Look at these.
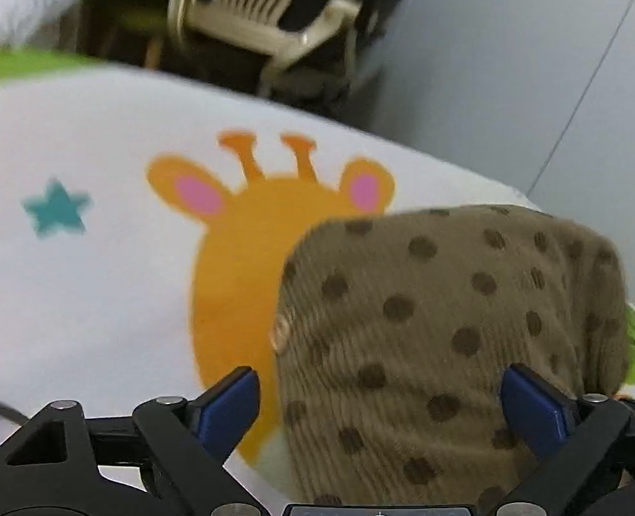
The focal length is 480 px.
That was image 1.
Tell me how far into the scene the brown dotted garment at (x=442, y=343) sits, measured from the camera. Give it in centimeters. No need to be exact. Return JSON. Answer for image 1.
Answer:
{"estimate_cm": 15}
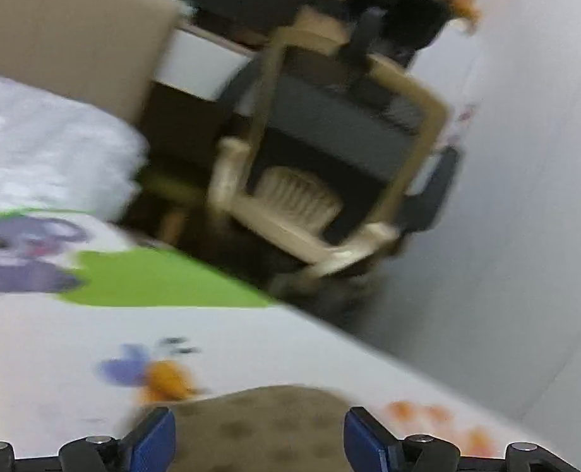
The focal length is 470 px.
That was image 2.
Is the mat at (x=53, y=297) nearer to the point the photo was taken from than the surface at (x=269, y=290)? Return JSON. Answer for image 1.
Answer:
{"estimate": true}
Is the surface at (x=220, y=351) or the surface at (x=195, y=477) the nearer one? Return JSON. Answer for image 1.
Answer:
{"estimate": "surface at (x=195, y=477)"}
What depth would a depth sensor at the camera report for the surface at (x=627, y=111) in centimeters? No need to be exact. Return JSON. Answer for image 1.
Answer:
{"estimate_cm": 67}
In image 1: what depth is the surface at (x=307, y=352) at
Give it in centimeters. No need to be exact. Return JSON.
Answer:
{"estimate_cm": 16}
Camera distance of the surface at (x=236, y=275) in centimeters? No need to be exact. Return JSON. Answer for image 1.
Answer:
{"estimate_cm": 26}
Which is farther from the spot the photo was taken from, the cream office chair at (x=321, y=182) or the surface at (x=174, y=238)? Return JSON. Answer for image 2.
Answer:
{"estimate": "surface at (x=174, y=238)"}
